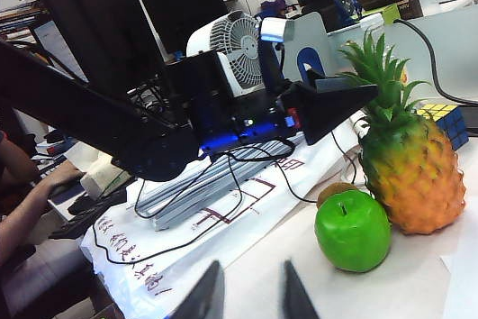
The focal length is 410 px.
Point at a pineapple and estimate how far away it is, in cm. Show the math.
Pixel: (409, 165)
Endpoints: (355, 43), (437, 228)
Apparent size = √((437 - 355)² + (228 - 43)²) = 202 px
Physical size ≈ 21.2 cm
Distance = focal length × physical size / apparent size = 410 × 21.2 / 202 = 43.0 cm
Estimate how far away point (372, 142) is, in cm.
43.6
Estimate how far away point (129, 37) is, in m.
1.303
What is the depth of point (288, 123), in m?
0.404
